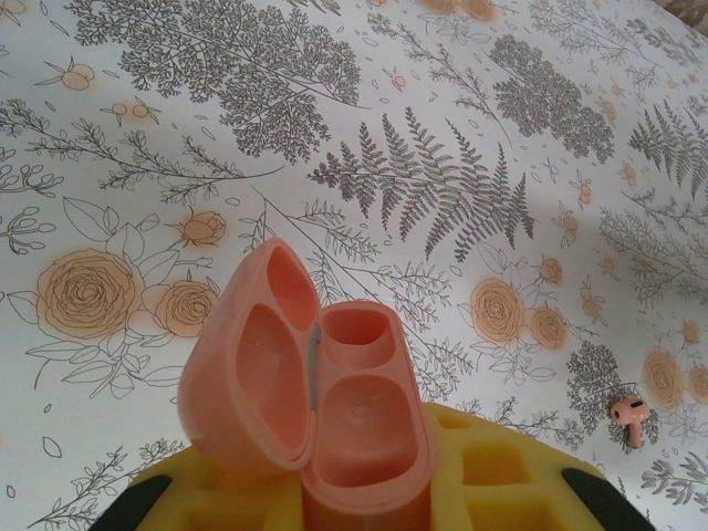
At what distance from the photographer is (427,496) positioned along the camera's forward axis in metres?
0.060

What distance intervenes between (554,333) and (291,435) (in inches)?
9.93

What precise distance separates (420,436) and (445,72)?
11.37 inches

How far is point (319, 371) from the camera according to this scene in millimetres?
79

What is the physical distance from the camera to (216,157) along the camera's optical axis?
0.727ft

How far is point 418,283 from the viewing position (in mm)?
248

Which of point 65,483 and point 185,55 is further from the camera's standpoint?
point 185,55

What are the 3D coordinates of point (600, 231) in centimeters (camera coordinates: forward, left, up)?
(31.9, -18.1, 2.6)

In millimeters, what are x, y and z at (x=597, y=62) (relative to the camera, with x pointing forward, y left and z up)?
(377, -212, 180)

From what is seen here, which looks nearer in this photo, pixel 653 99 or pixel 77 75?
pixel 77 75

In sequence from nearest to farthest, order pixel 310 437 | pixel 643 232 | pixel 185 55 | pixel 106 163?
pixel 310 437
pixel 106 163
pixel 185 55
pixel 643 232

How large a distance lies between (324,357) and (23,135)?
19.4cm

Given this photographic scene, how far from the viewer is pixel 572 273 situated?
0.297 metres

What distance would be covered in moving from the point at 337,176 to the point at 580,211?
18.9 cm

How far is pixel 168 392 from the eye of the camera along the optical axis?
186 mm

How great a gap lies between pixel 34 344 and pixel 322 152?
0.164 meters

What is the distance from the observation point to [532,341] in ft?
0.881

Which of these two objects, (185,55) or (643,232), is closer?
(185,55)

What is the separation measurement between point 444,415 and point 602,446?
247 mm

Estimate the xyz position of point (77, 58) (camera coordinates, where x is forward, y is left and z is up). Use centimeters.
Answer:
(20.8, 13.7, 10.2)

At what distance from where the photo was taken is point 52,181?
0.190 m

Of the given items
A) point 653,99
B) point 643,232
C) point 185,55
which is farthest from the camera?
point 653,99

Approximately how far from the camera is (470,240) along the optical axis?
27.0 cm
